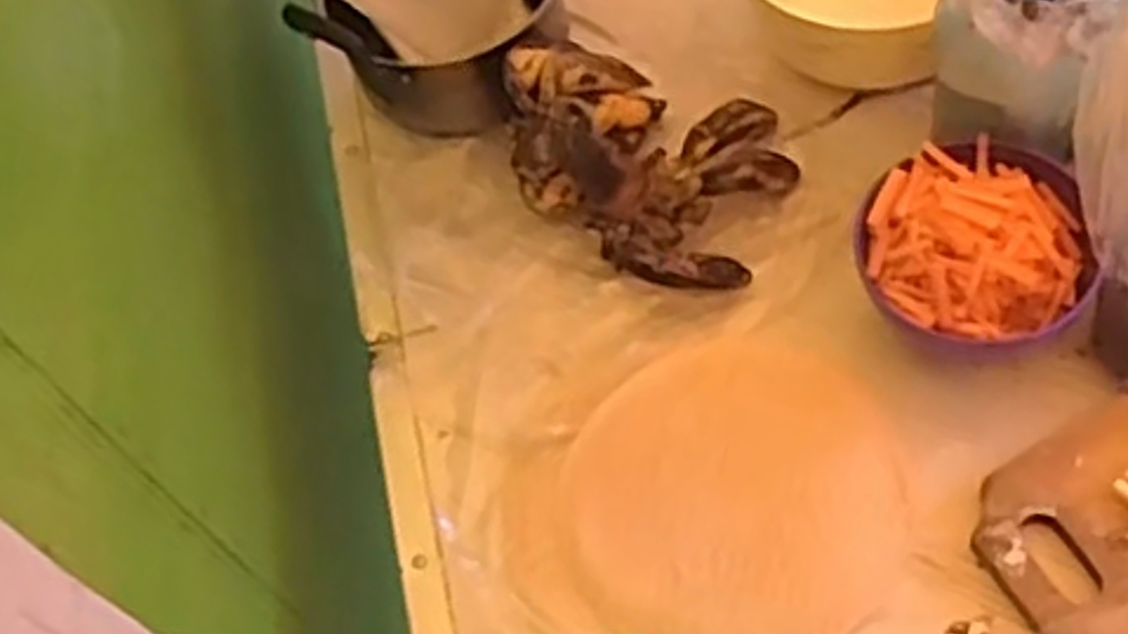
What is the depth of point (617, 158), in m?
0.85
